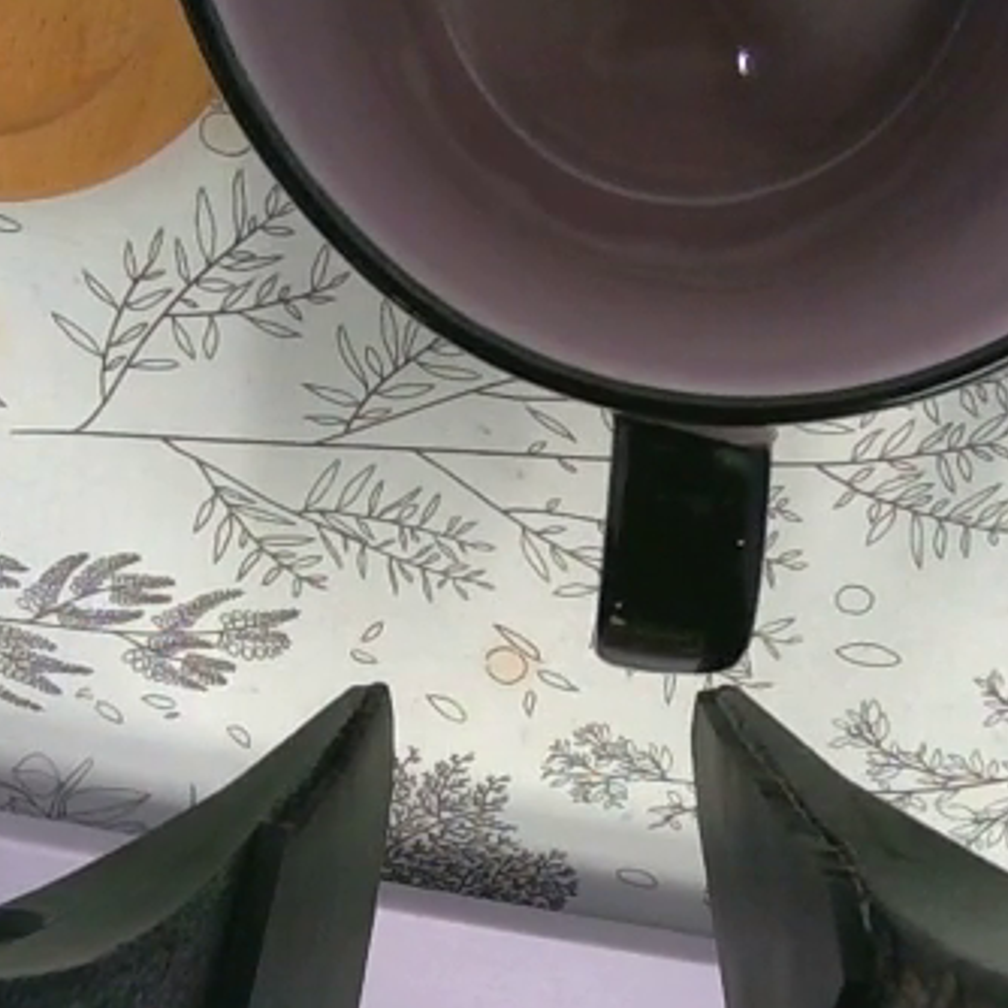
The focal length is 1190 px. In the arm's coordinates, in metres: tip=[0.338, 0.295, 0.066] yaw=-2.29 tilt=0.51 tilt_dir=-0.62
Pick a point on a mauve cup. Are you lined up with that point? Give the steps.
Mauve cup: at (734, 131)
Where the gripper would land: (565, 551)
Error right in the picture ≈ 0.025 m
Error up in the picture ≈ 0.068 m
Picture right, in the arm's axes = (cos(yaw), sin(yaw)) = (cos(-2.29), sin(-2.29)) = (-0.659, -0.752)
Picture up, in the arm's axes = (-sin(yaw), cos(yaw)) = (0.752, -0.659)
Move = error right × picture right + error up × picture up = 0.025 × (-0.659, -0.752) + 0.068 × (0.752, -0.659) = (0.035, -0.064) m
Goal = tip + move = (0.338, 0.295) + (0.035, -0.064) = (0.373, 0.231) m
Length of the move = √(0.035² + (-0.064)²) = 0.073 m
Lined up (within 0.02 m)? 0.073 ≥ 0.02, so no
